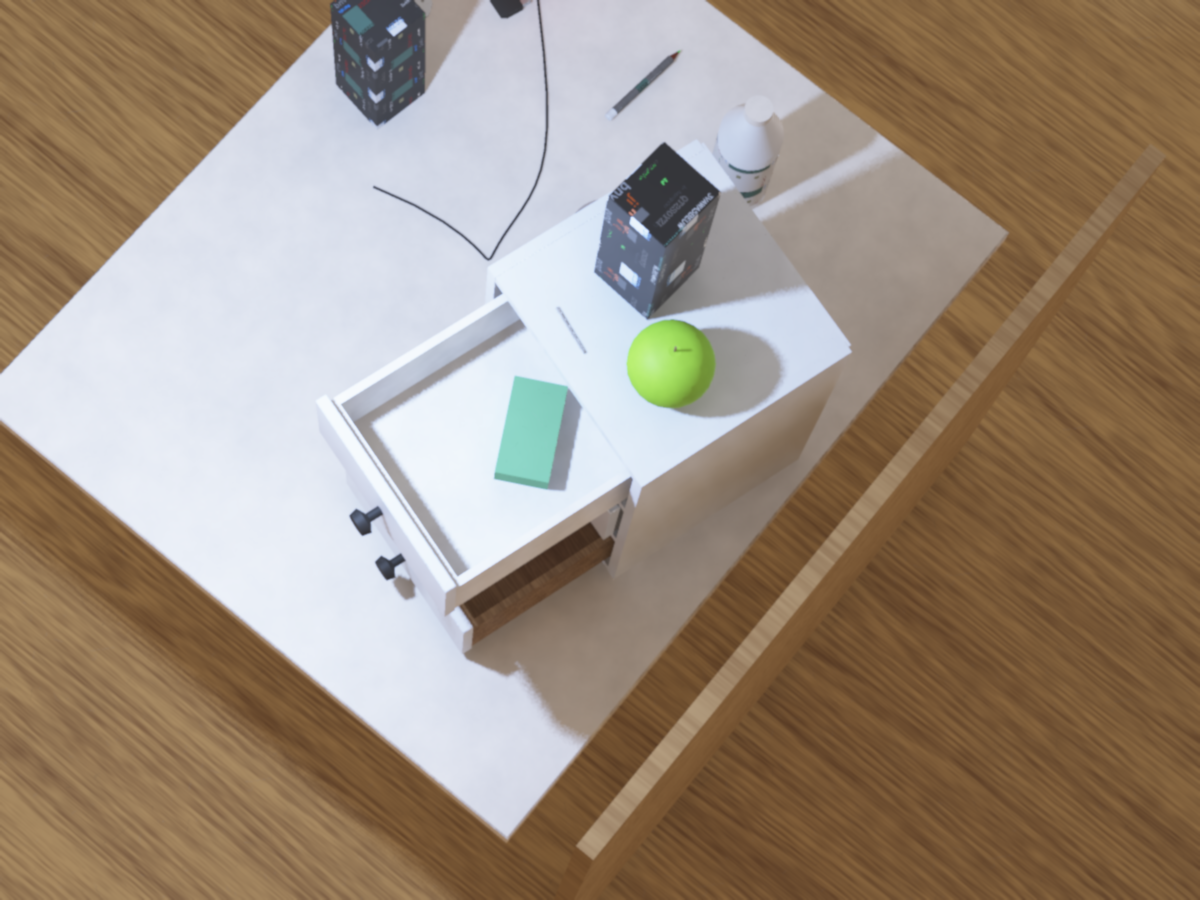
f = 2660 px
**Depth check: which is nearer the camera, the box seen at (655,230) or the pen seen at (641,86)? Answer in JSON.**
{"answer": "box"}

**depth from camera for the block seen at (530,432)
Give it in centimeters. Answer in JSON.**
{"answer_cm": 259}

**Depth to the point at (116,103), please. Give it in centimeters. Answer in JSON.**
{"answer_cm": 367}

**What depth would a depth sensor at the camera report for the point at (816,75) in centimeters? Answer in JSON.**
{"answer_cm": 375}

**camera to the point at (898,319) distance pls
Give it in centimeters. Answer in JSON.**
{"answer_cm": 294}

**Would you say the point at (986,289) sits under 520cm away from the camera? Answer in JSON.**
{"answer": true}

